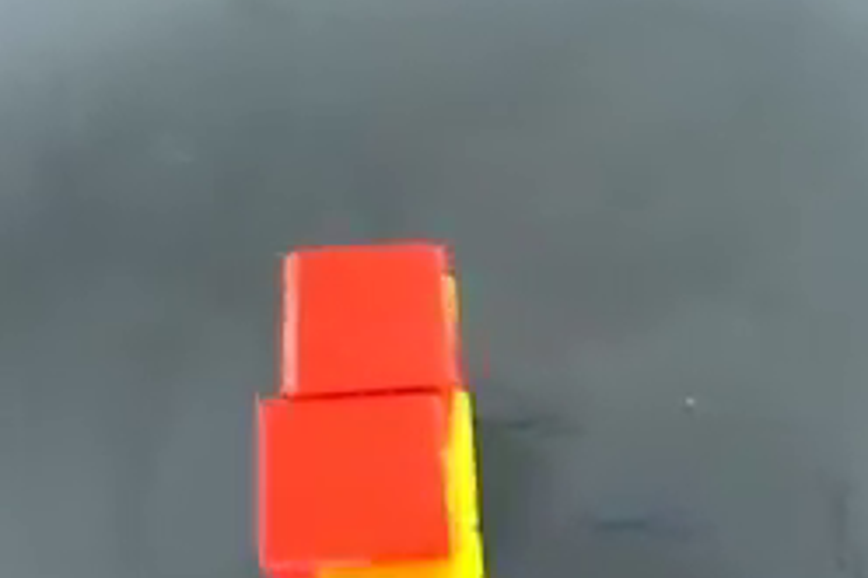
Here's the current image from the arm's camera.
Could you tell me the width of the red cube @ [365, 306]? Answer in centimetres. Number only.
3.0
